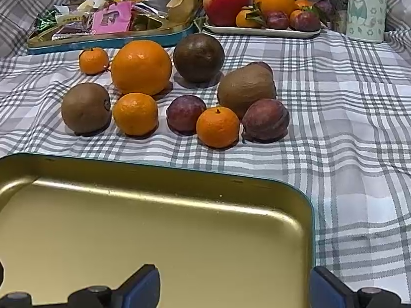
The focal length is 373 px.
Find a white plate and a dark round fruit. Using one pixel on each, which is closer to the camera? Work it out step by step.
White plate: at (262, 31), depth ≈ 54.5 cm
Dark round fruit: at (198, 57), depth ≈ 40.8 cm
Compare the depths: 40.8 < 54.5
Closer: dark round fruit
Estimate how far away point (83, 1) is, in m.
0.676
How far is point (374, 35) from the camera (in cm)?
53.2
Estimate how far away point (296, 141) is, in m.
0.348
